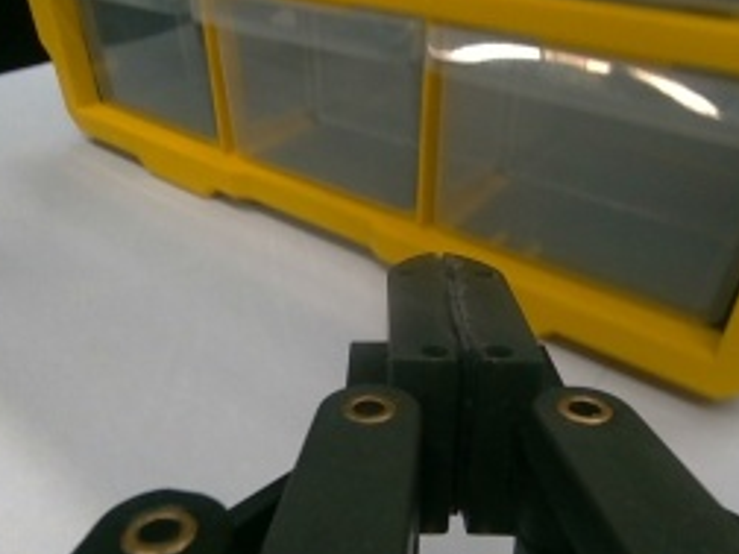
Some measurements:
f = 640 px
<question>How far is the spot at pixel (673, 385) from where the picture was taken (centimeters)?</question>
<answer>22.2 centimeters.</answer>
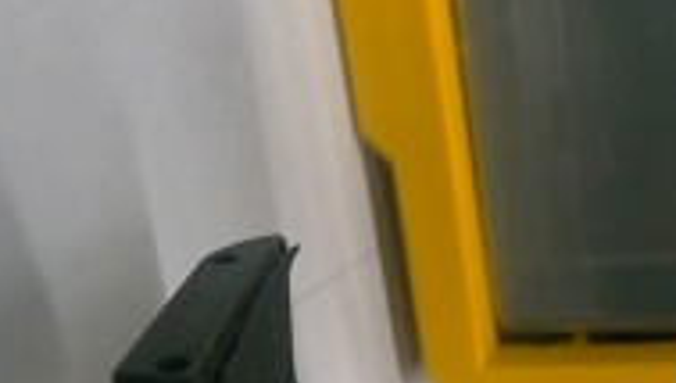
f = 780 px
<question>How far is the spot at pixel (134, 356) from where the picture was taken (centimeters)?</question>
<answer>7.2 centimeters.</answer>
